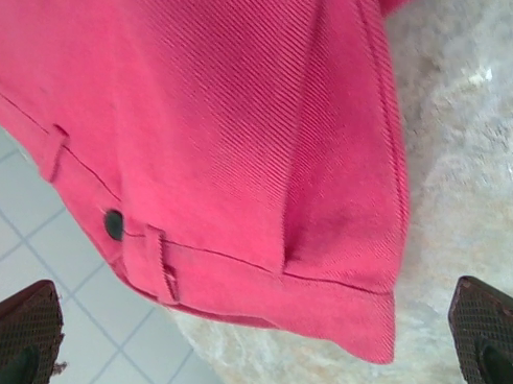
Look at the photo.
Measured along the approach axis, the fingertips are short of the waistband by 8 cm.
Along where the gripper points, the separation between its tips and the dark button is 14 cm.
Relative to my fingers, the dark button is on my left.
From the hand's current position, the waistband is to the left.
